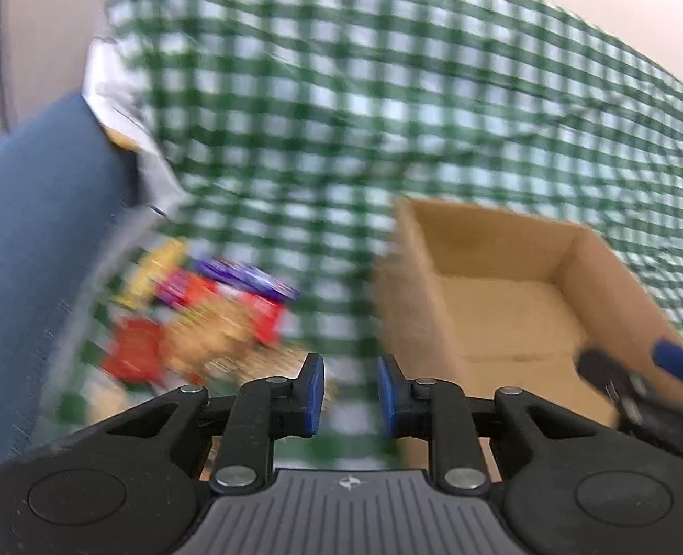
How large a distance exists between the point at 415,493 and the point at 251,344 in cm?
30.9

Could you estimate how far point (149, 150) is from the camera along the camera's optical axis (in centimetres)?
43.0

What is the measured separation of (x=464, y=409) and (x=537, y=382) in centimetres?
34.3

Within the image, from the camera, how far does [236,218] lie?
53.3 cm

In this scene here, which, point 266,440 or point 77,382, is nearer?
point 266,440

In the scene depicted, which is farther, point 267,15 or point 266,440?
point 267,15

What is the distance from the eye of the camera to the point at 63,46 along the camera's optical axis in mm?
579

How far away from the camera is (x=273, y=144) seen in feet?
1.893

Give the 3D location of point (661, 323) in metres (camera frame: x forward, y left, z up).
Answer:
(0.320, -0.353, -0.053)

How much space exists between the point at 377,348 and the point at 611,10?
36.72 inches

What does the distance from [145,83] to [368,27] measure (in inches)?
13.84

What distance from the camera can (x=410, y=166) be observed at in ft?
2.030

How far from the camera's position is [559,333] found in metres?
0.430

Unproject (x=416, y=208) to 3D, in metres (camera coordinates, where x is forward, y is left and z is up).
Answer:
(0.414, -0.081, 0.075)

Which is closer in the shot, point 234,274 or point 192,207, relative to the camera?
point 234,274

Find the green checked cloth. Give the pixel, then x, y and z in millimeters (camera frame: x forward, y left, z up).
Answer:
(342, 140), at (577, -1, 212)

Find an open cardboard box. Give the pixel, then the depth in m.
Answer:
(510, 307), 0.457 m

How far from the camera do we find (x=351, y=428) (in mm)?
333

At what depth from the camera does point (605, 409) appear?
0.338m
